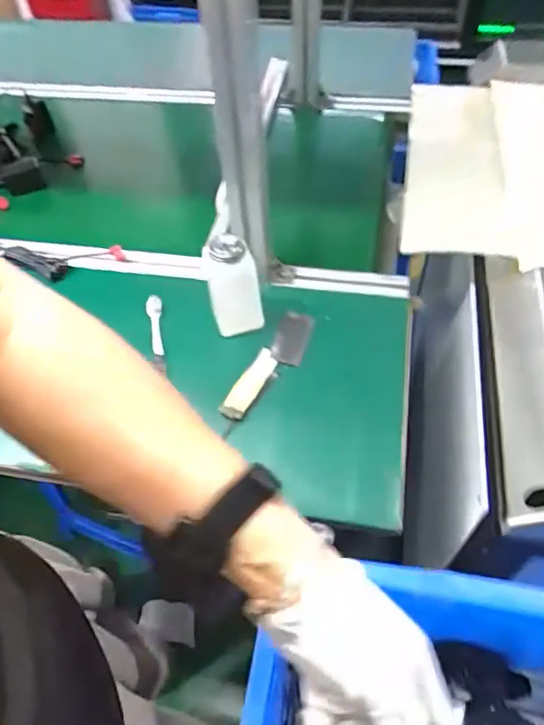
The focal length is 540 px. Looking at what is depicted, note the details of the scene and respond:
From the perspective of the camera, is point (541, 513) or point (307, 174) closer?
point (541, 513)

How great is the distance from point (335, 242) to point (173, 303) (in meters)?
0.765

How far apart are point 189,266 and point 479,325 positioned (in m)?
0.377

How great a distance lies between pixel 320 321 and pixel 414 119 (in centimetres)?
42.0

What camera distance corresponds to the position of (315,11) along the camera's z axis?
5.349ft

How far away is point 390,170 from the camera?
1058 mm

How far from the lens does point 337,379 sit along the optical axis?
1.985 ft

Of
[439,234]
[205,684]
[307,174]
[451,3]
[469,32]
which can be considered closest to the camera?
[439,234]

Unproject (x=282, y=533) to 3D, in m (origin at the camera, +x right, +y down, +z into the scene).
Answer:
(0.005, 0.089, 0.281)

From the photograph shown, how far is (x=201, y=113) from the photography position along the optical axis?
1003 millimetres

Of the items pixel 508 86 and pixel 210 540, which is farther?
pixel 210 540

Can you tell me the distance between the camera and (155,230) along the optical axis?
0.869m

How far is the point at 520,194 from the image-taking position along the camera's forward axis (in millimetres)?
844

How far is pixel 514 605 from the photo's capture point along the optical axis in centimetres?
42.4

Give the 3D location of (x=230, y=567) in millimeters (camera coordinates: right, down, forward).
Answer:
(-22, 108, 284)

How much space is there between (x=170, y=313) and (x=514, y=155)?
55.6 cm

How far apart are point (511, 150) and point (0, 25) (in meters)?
1.001

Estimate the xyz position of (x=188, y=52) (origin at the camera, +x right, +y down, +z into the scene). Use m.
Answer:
(-0.207, -0.772, 1.343)

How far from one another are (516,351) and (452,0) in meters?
1.307

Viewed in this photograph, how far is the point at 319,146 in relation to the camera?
111.7 cm

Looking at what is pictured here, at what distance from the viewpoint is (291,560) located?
0.275 metres

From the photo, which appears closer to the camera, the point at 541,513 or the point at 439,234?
the point at 541,513

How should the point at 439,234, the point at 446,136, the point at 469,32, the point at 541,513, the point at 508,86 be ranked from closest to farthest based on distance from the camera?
the point at 541,513, the point at 508,86, the point at 446,136, the point at 439,234, the point at 469,32
